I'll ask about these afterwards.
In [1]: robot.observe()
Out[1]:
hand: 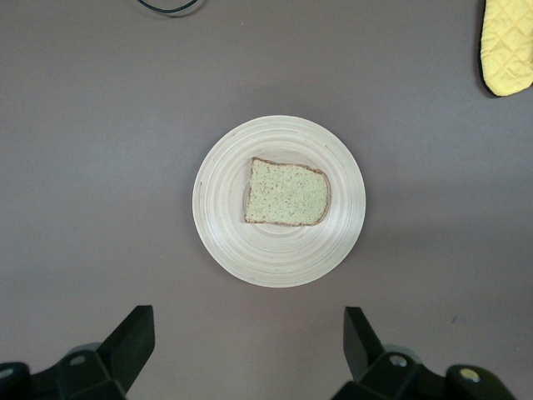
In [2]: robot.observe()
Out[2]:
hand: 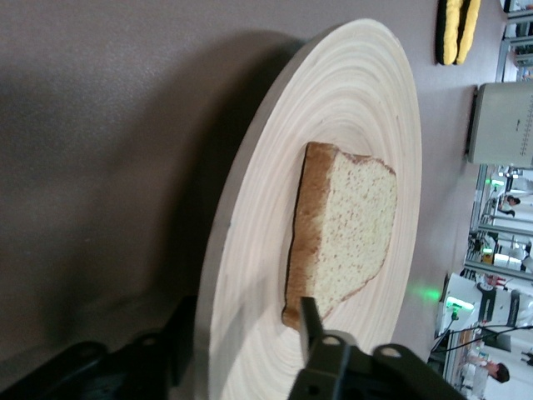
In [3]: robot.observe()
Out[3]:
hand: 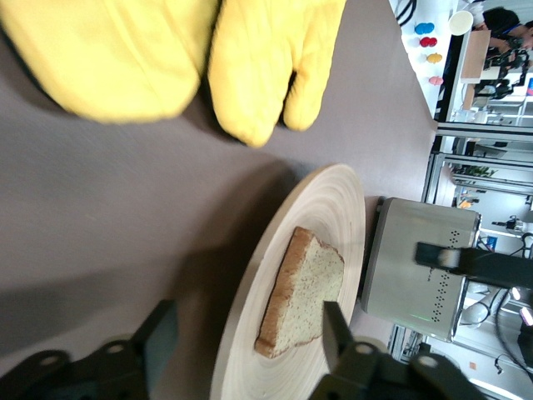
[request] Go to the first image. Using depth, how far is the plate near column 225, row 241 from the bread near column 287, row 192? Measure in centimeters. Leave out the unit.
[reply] 14.3
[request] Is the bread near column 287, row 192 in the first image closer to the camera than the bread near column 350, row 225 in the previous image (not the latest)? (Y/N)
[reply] N
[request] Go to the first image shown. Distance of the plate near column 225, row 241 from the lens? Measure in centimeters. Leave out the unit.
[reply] 58.6
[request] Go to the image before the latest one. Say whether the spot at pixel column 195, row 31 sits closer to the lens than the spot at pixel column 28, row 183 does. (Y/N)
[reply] N
